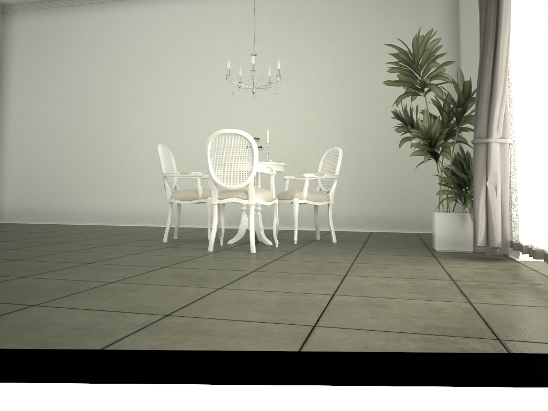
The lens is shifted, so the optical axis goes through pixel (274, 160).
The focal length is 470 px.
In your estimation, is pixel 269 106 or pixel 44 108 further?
pixel 44 108

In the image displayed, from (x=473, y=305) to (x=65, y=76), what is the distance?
810 centimetres

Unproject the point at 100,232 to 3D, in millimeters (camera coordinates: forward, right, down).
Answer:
(6300, -2308, 956)

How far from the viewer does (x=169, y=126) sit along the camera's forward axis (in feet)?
25.7

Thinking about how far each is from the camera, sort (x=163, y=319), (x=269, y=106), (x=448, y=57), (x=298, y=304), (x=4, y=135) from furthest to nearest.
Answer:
(x=4, y=135), (x=269, y=106), (x=448, y=57), (x=298, y=304), (x=163, y=319)

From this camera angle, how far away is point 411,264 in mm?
3424

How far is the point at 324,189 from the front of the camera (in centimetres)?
542

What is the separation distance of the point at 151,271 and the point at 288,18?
5.47m

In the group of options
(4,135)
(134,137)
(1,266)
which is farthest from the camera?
(4,135)

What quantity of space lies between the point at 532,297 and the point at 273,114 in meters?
5.47

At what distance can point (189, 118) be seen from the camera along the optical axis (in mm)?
7759

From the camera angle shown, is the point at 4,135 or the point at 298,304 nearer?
the point at 298,304

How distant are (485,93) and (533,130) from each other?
23.2 inches

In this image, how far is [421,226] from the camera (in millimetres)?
6754

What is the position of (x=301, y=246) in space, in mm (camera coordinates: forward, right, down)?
(4600, 268, 839)

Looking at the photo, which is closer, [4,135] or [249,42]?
[249,42]

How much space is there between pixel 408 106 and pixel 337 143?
1.17 meters

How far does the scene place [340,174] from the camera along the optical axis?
7.09m

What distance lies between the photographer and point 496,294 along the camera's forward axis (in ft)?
7.69

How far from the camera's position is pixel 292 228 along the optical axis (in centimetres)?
719

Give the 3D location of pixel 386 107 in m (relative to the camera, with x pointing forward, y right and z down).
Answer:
(7.01, 1.66, -0.79)

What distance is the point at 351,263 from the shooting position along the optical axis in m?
3.43

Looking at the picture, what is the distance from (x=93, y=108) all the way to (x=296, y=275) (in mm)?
6472
